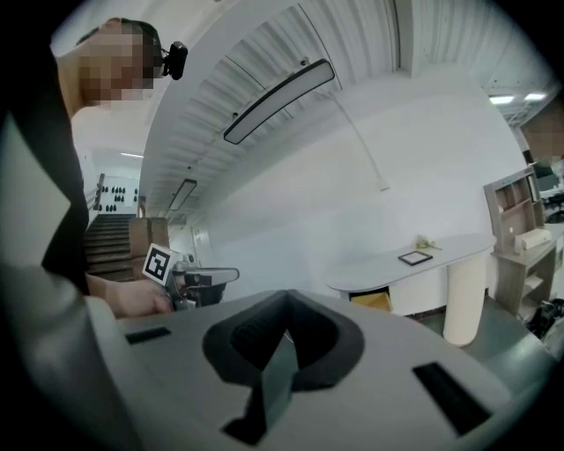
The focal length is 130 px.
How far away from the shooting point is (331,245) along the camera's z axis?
1.27 metres

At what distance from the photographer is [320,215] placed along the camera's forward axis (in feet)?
4.38

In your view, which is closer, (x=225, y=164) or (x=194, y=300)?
(x=194, y=300)

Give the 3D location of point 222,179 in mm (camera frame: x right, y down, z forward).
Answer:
(-1143, -814, 2256)

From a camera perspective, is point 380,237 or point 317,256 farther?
point 317,256

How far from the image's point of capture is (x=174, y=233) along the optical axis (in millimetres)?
3720

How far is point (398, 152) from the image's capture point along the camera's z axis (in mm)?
906

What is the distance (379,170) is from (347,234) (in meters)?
0.67

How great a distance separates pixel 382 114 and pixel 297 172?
112.2 cm

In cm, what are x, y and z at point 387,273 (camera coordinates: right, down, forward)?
(60.2, 29.5, 63.7)

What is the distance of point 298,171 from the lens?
57.31 inches

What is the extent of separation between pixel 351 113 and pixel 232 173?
6.308ft

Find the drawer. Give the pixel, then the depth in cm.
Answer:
(374,302), 66.3 cm

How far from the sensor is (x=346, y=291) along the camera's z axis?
0.64m

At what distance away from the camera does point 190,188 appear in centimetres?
183.7

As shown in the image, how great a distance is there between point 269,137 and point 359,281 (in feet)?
6.41

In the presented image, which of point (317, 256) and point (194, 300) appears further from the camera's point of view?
point (317, 256)

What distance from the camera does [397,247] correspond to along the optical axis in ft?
3.14
